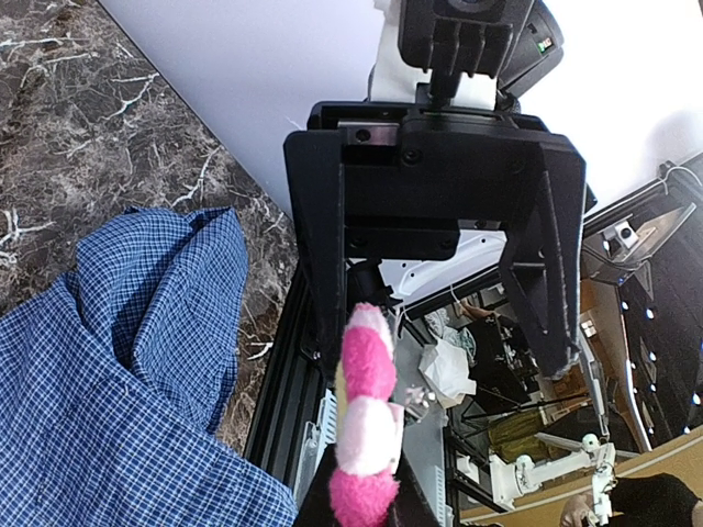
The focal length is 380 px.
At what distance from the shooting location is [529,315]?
0.118m

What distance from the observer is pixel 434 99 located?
0.155 meters

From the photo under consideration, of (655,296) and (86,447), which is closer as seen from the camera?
(86,447)

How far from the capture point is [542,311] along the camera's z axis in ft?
0.374

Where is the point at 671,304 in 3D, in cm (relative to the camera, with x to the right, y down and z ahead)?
(410.7, 55.6, 350.7)

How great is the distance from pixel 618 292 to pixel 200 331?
618.9 centimetres

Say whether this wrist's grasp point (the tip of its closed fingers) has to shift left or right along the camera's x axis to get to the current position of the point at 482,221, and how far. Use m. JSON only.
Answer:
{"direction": "right", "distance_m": 0.057}

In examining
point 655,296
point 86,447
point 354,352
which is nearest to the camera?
point 354,352

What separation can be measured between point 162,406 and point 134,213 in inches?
8.24

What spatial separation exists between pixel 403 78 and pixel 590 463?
3.503 feet

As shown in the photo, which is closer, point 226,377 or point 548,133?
point 548,133

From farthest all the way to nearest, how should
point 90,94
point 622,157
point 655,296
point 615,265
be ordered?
point 655,296 → point 615,265 → point 622,157 → point 90,94

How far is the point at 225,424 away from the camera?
1.243 feet

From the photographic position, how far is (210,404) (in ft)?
1.164

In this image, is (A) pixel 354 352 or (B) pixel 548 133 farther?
(B) pixel 548 133

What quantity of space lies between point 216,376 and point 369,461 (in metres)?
0.352

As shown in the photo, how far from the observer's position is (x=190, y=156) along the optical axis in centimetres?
52.6

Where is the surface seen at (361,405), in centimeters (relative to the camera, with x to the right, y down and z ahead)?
(0.3, 2.8, 6.9)

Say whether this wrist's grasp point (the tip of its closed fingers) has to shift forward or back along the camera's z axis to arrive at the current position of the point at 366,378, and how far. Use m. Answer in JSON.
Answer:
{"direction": "back", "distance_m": 0.019}

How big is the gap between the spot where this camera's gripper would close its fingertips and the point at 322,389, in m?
0.480

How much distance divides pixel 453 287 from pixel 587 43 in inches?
23.24

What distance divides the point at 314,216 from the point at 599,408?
68.0 centimetres

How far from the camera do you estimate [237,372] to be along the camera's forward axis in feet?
1.416

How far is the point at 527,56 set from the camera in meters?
0.166

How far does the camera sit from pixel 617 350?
4.365 metres

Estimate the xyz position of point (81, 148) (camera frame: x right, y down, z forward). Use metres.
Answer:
(-0.313, -0.132, 0.356)

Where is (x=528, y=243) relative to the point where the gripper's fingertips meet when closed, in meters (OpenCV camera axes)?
(0.068, -0.061, 0.041)
